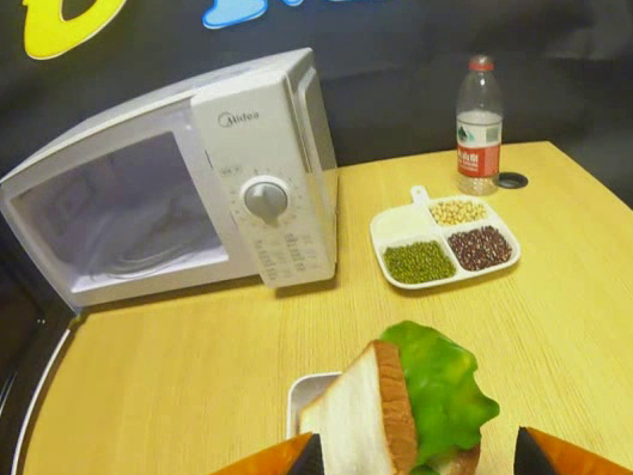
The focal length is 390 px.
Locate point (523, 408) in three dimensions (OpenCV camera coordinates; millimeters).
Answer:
(157, 153, 240)

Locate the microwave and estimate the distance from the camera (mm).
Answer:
[243, 165], 317 mm

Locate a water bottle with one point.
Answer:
(479,126)

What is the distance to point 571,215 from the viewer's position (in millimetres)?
415

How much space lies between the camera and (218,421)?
1.017 ft

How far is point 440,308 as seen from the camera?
1.162 ft

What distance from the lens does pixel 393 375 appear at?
0.570 ft

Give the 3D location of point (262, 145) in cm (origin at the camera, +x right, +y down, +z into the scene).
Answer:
(-4.7, -8.5, 30.6)

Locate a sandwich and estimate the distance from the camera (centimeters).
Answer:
[394, 421], 15.4 centimeters

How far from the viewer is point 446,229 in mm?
425

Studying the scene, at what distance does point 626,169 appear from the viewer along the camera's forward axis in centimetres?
58.0

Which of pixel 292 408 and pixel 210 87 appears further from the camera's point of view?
pixel 210 87

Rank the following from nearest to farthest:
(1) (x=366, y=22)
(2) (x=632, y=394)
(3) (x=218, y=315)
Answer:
(2) (x=632, y=394) → (3) (x=218, y=315) → (1) (x=366, y=22)

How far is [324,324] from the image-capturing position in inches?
14.82

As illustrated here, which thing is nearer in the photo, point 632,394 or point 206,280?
point 632,394

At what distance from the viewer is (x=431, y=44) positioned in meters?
0.56

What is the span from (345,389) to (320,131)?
1.175 feet

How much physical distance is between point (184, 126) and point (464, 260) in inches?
12.57

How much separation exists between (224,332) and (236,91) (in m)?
0.28

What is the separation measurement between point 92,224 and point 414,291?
50.9 cm
